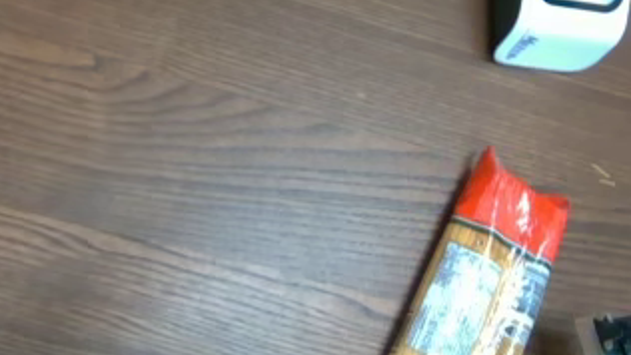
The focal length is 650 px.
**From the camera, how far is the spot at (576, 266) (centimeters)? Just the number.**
51.4

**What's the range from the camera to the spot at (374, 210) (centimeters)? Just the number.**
48.5

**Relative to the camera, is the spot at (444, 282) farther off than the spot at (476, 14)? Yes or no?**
no

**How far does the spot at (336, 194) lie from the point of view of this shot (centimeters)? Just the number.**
48.0

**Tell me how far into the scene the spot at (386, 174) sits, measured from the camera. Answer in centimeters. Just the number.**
49.4

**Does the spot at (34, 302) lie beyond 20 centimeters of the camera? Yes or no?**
yes

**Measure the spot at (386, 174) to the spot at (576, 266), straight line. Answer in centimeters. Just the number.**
16.7

